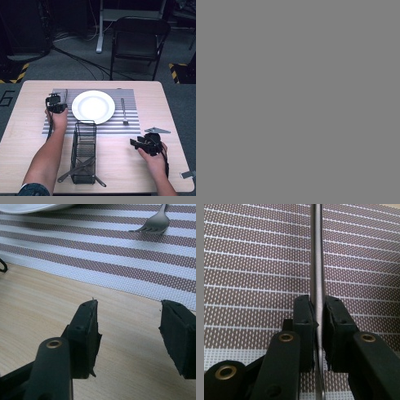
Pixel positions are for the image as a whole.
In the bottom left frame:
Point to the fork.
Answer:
(158, 223)

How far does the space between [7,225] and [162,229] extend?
0.229m

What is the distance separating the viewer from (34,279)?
19.5 cm

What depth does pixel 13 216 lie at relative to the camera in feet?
0.934

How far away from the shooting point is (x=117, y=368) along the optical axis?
12.1 centimetres

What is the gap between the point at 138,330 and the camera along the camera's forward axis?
13.0 cm

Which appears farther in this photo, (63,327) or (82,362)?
(63,327)

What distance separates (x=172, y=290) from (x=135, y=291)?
30 millimetres

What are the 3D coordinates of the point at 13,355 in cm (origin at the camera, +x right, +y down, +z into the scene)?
(-7.1, 4.5, 15.5)

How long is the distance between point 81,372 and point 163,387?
0.060m

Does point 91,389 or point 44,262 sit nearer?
point 91,389

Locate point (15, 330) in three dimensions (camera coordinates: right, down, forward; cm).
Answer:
(-7.4, 2.6, 16.7)

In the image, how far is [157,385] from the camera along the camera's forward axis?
10.8 centimetres

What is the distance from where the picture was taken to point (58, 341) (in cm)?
7.2

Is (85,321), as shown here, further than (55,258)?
No

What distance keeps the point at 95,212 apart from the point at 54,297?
123mm

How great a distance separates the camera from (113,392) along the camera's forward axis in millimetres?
114

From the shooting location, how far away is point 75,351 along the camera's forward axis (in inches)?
2.94
